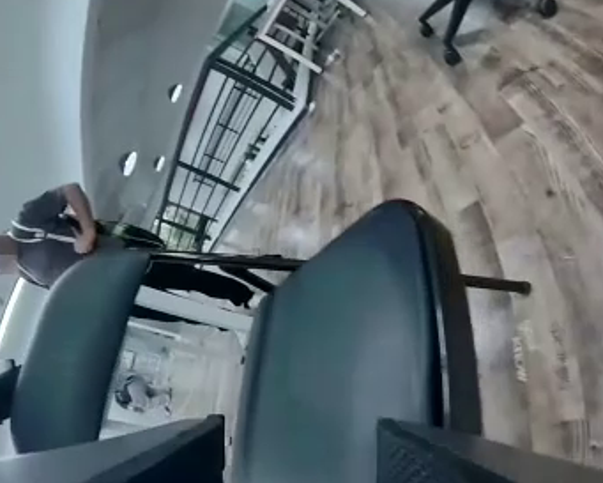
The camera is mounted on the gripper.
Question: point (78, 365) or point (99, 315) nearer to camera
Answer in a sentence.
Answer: That's point (78, 365).

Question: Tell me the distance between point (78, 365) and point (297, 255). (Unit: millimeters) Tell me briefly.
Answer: About 1176 mm.

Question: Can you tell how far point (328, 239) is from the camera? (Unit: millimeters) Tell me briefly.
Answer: Somewhere near 1214 mm.

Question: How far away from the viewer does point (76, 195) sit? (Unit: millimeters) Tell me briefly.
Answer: Maybe 1172 mm.

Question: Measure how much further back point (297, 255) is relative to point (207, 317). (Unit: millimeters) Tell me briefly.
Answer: 631 mm.

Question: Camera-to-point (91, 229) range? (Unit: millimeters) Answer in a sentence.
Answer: Point (91, 229) sits about 1155 mm away.

